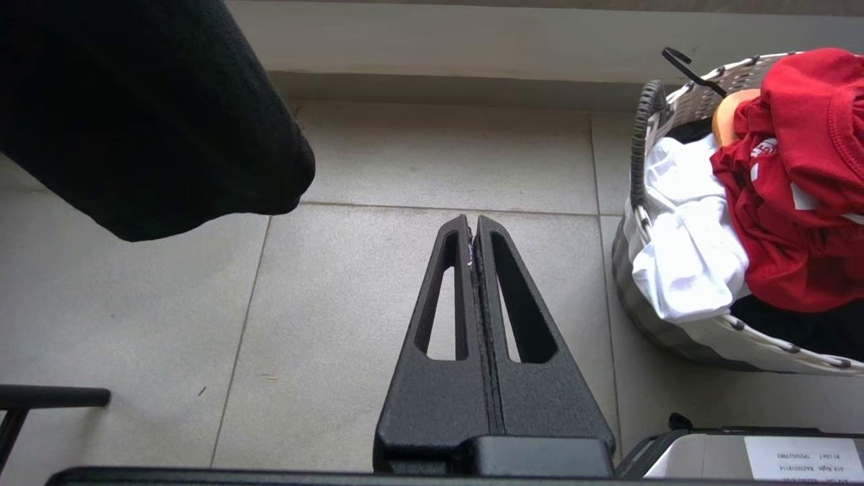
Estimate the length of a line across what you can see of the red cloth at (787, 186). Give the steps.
True size ~ 23.6 cm
Opposite edges: (787, 57), (787, 308)
Apparent size = 308 - 57 = 251 px
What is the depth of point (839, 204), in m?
0.334
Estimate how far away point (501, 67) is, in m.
0.777
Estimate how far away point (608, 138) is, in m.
0.852
